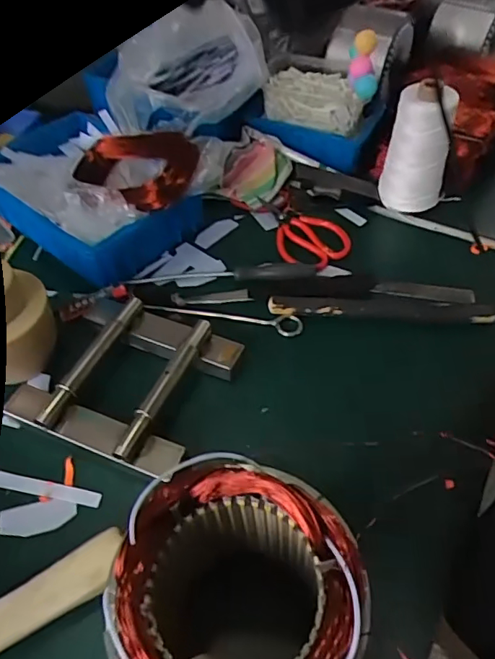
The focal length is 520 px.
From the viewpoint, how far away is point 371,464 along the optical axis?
1.741 feet

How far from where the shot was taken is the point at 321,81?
75.9cm

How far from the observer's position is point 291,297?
0.64 meters

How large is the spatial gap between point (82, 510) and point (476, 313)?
0.48 metres

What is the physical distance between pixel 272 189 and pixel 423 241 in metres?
0.23

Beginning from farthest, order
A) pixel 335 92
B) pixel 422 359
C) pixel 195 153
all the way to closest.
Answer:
pixel 335 92 → pixel 195 153 → pixel 422 359

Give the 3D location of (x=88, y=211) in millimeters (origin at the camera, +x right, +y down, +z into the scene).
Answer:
(-185, -137, 608)

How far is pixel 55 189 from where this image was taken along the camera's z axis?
63.0 cm

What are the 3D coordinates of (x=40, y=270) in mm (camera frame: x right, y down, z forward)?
(-271, -78, 683)

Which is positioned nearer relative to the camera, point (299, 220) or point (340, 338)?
point (340, 338)

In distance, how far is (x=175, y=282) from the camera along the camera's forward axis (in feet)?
2.19

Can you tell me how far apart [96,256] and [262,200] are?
26.1cm

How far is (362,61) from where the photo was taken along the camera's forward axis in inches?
26.83

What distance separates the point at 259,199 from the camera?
74.6 cm

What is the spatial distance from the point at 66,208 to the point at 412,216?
0.46 m

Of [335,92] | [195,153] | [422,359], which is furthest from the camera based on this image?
[335,92]

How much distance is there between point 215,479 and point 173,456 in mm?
183

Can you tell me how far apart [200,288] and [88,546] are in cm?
32.9

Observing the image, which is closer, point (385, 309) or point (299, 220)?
point (385, 309)

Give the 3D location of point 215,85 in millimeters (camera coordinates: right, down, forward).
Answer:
(-49, -375, 803)

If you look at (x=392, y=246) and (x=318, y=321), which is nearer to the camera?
(x=318, y=321)

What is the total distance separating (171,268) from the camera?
26.97 inches

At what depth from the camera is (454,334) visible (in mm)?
613
